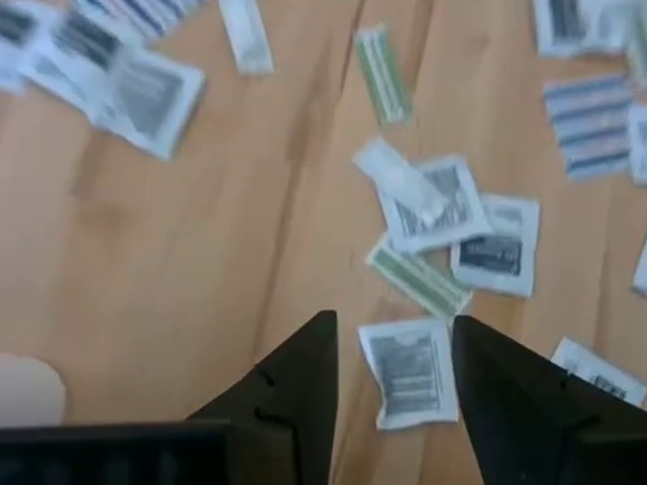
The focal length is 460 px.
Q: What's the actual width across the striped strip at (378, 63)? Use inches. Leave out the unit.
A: 0.9
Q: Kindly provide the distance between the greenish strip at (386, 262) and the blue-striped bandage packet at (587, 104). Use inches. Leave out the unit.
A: 6.5
